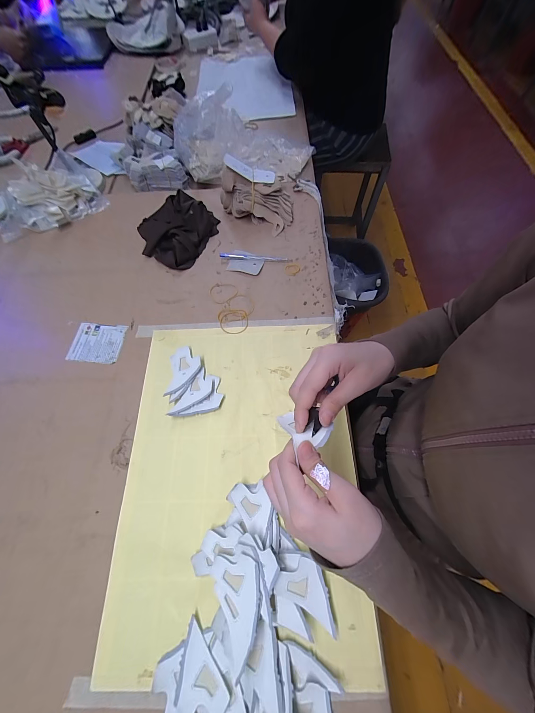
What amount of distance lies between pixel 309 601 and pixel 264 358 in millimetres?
306

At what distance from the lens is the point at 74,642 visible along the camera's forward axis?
0.297 meters

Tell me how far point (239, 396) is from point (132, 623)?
11.39 inches

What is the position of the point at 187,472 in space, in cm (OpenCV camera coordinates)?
(-11.0, 16.0, 36.3)

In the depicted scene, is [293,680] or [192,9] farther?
[192,9]

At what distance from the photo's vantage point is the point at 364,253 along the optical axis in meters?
1.073

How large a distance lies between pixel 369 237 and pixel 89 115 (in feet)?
4.459

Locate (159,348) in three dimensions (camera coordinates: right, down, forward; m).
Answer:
(-0.182, -0.013, 0.442)

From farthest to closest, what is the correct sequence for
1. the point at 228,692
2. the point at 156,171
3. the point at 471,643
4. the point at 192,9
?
the point at 192,9 > the point at 156,171 > the point at 228,692 > the point at 471,643

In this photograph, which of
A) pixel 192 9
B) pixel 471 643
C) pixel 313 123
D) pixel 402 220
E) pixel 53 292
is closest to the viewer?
pixel 471 643

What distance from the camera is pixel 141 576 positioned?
321 mm

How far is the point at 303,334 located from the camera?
1.462 feet

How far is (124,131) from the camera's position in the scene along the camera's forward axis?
0.764 metres

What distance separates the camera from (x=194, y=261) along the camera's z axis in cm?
51.2

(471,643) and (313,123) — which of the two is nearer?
(471,643)

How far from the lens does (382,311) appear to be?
1.348 m

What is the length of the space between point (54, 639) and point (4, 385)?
352mm

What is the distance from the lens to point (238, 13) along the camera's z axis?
1090 millimetres

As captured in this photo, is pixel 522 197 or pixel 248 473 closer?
pixel 248 473

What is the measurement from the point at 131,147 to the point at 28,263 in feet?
1.260

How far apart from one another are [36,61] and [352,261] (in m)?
1.333

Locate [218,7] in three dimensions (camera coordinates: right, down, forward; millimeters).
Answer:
(-204, -1458, 1096)

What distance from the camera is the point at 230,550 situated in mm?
312
